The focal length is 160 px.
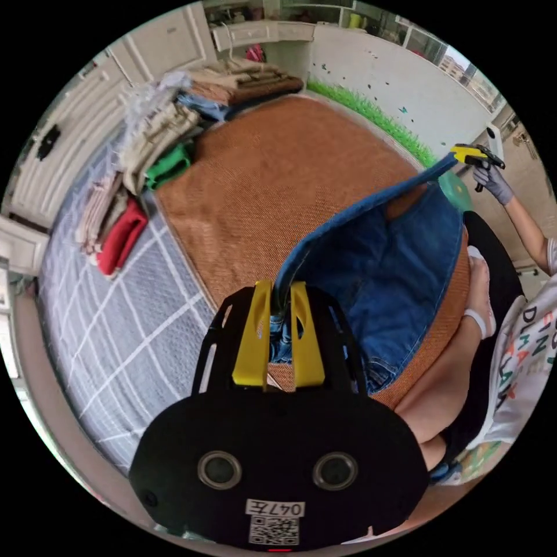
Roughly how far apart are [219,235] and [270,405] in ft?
1.239

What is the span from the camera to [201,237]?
14.39 inches

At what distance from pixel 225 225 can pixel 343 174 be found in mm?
339

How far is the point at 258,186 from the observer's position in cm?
37.3

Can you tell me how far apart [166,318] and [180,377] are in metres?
0.156

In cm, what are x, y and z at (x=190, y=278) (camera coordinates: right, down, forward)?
(-21.6, -0.9, 35.7)

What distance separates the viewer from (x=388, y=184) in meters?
0.353

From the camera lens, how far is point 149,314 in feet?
1.165

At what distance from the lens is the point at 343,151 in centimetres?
37.4

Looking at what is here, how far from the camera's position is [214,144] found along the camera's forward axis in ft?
1.278

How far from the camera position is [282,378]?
0.316m

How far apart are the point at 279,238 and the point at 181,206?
11.52 inches

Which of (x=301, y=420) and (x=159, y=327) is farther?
(x=159, y=327)

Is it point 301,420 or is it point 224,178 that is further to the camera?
point 224,178

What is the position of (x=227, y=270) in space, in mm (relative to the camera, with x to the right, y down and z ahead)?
(-118, -28, 353)

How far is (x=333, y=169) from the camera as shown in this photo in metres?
0.367

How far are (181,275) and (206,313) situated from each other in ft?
0.383

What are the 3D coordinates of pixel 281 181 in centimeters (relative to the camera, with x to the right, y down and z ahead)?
(0.4, -25.9, 37.2)

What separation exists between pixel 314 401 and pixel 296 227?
348 mm

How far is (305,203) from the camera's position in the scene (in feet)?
1.181

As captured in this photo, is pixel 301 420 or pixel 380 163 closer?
pixel 301 420
